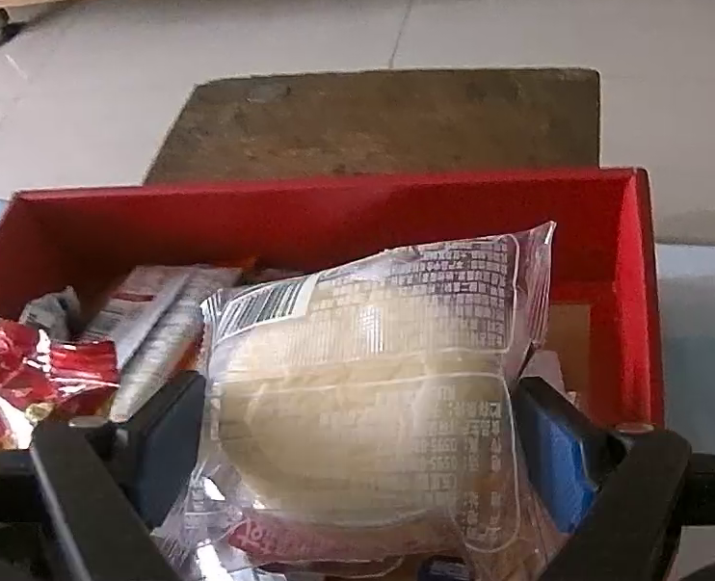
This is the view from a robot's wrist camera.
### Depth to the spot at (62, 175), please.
roughly 85.4 cm

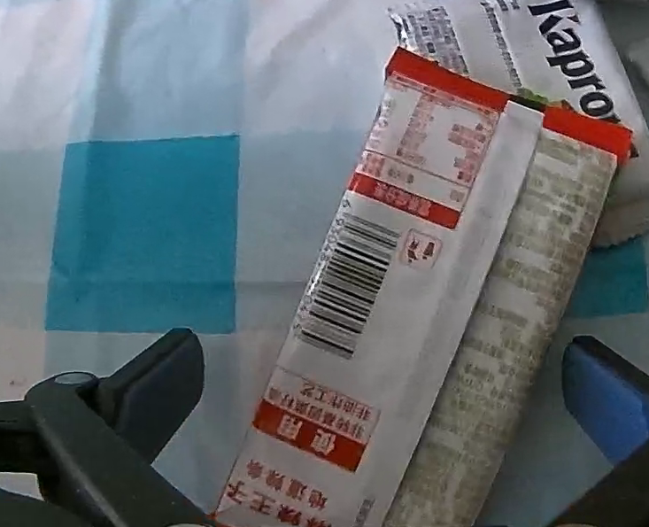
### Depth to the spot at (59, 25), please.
roughly 19.9 cm

